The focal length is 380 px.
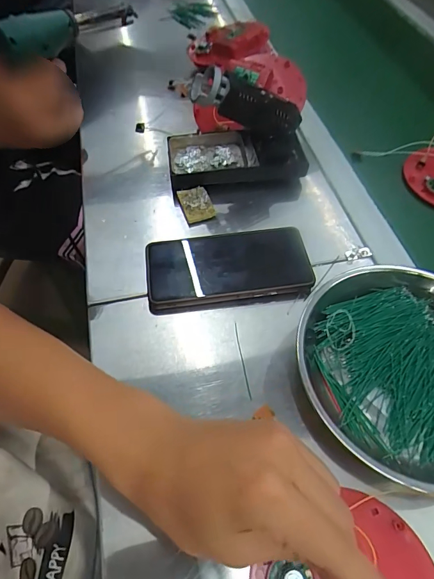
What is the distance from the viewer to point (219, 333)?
36.0cm

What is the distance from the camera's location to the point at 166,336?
35.6 centimetres

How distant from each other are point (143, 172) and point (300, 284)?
0.40 meters

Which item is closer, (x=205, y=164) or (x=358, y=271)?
(x=358, y=271)

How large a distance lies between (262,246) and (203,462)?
0.800 feet

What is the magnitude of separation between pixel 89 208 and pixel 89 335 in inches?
16.83

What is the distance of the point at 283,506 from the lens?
0.18 metres

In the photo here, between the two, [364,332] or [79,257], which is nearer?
[364,332]

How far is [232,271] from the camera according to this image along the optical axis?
383 mm

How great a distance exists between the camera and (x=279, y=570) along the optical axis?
0.806ft

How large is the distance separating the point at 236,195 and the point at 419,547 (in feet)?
1.26

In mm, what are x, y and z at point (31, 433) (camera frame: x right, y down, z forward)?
(-181, 141, 372)

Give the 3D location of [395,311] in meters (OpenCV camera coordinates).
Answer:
(0.164, 0.020, 0.352)

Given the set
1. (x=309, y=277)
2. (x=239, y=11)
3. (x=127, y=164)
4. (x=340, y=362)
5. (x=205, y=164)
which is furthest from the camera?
(x=239, y=11)

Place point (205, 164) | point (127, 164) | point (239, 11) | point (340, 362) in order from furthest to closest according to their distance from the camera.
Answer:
1. point (239, 11)
2. point (127, 164)
3. point (205, 164)
4. point (340, 362)

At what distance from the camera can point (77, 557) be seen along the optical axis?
0.33m

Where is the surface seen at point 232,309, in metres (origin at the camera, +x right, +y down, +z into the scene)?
(0.015, 0.020, 0.382)

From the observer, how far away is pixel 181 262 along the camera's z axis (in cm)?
39.2

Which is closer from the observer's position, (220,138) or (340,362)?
(340,362)

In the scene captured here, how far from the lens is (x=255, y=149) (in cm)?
48.0

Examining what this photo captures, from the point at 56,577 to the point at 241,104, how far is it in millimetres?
479

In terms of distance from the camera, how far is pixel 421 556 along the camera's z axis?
26.2 centimetres

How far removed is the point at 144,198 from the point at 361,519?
585mm
